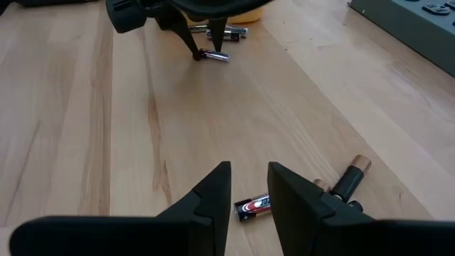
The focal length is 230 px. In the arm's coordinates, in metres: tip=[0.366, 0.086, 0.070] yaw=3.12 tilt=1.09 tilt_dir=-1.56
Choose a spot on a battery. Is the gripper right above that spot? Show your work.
Battery: pixel (252, 207)
Where the gripper would land: (249, 226)
Offset right in the image ≈ 0.002 m
Offset up in the image ≈ 0.010 m
Image right, in the arm's axes = (cos(yaw), sin(yaw)) = (cos(3.12), sin(3.12)) = (-1.000, 0.022)
Image up, in the arm's axes = (-sin(yaw), cos(yaw)) = (-0.022, -1.000)
Move = offset right * image right + offset up * image up = 0.002 * (-1.000, 0.022) + 0.010 * (-0.022, -1.000) = (-0.002, -0.010) m
Target = tip + move = (0.366, 0.086) + (-0.002, -0.010) = (0.364, 0.076) m
Length of the move = sqrt((-0.002)^2 + (-0.010)^2) = 0.010 m
Lined up (within 0.02 m)? 0.010 < 0.02, so yes
